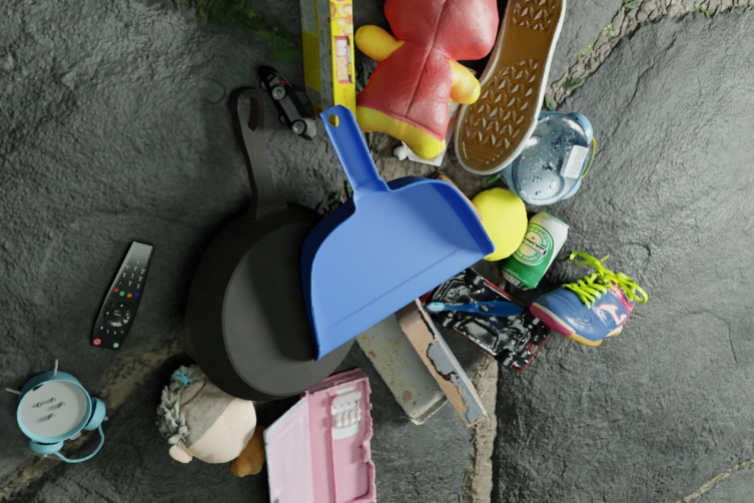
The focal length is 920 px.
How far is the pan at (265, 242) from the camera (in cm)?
100.1
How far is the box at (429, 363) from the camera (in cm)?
116.1
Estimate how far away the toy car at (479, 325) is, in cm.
120.3
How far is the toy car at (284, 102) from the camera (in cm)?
96.7
